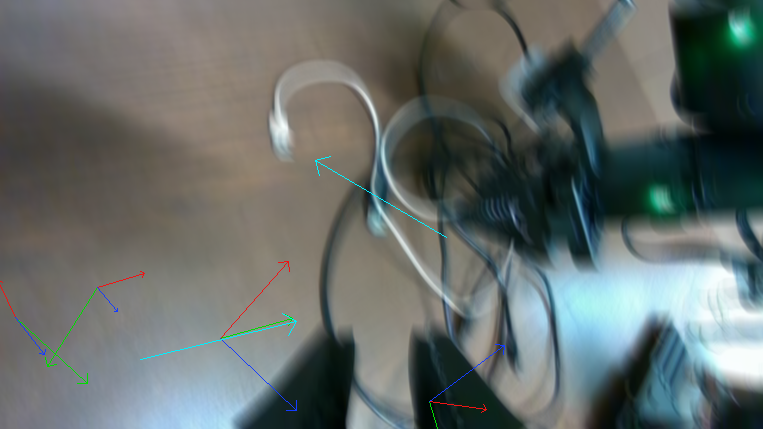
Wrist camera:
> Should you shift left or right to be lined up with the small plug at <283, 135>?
Left.
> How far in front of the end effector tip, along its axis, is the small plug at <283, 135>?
230mm.
